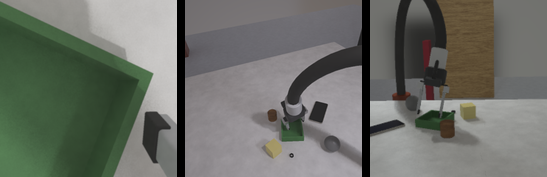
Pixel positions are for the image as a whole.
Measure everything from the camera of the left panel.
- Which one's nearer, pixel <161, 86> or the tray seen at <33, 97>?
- I'd say the tray seen at <33, 97>.
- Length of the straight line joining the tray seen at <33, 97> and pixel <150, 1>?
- Best guess: 9.9cm.
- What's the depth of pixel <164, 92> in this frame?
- Depth: 17.1cm.
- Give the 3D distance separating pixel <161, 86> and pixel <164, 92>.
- Just about 0.4cm.
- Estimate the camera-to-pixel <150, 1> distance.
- About 16.7cm from the camera.
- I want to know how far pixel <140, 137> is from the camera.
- Roughly 16.7cm from the viewpoint.
